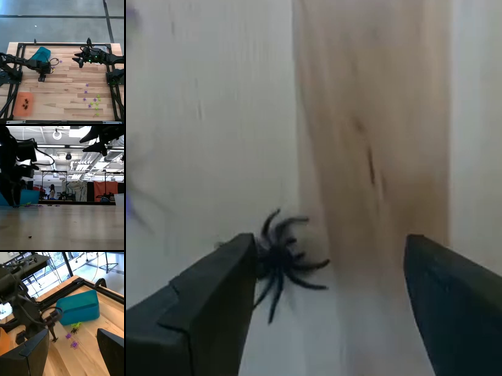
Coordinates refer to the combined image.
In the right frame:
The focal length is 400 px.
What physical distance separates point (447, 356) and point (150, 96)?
102 millimetres

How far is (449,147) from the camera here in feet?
0.38

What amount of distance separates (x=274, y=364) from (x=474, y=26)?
116 mm

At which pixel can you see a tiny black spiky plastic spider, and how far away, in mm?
(284, 264), 119 mm

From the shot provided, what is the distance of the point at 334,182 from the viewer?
0.12m

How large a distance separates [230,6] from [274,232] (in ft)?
0.22

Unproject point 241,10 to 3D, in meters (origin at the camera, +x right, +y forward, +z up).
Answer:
(-0.021, 0.110, 0.050)

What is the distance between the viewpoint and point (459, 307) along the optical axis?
7.9cm

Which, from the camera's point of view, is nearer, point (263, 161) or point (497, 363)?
point (497, 363)

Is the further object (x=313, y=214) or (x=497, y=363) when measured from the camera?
(x=313, y=214)

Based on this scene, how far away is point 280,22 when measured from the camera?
0.11 metres

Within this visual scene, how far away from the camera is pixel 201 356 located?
6.0cm

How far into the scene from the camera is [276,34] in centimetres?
11.1

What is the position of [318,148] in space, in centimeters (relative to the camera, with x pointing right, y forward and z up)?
(0.1, 11.5, 1.1)

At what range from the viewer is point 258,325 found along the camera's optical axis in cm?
12.2

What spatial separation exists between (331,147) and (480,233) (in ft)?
0.17

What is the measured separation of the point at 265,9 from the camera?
0.11m
